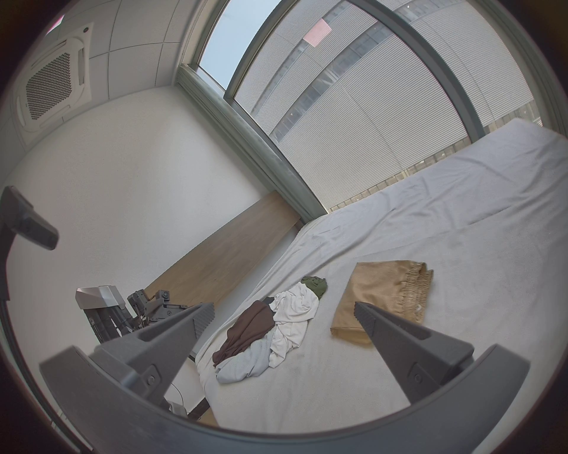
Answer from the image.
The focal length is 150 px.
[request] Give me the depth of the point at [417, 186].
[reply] approx. 62.6cm
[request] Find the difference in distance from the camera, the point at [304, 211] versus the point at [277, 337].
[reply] approx. 104.1cm
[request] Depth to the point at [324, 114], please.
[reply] approx. 101.5cm
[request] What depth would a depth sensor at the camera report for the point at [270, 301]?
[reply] approx. 70.0cm
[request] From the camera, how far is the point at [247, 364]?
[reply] approx. 40.5cm
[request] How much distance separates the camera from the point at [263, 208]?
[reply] approx. 137.4cm
